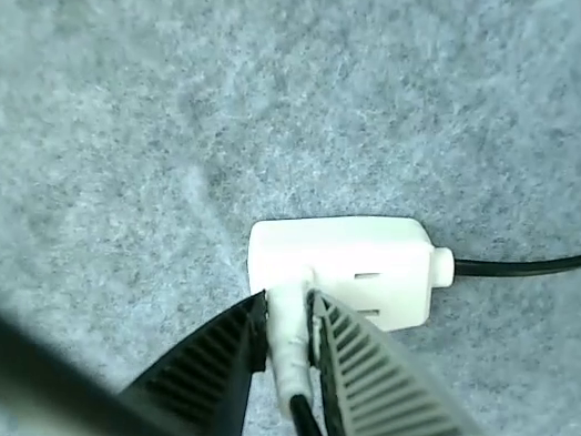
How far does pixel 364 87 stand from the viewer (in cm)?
11.5

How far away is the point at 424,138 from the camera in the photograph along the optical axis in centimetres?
12.4

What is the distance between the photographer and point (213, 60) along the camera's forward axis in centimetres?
11.0

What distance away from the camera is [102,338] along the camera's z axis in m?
0.144

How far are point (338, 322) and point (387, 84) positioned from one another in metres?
0.056

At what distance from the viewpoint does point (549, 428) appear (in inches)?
7.27

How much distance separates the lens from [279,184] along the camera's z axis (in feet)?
0.415

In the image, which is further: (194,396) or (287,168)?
(287,168)

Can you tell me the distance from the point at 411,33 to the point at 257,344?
0.080 m

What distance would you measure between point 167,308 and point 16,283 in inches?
1.55

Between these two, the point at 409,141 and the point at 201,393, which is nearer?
the point at 201,393

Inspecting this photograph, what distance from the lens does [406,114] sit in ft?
0.395

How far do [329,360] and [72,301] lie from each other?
0.246 ft

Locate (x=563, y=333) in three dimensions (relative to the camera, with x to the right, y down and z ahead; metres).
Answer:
(0.089, 0.038, 0.161)

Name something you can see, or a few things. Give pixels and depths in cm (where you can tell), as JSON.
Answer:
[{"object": "white outlet socket", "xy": [339, 265]}, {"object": "small white two-prong plug", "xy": [287, 342], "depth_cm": 12.2}]

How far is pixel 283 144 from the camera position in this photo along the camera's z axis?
4.75 inches

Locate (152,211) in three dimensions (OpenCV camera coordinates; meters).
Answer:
(-0.035, -0.002, 0.127)
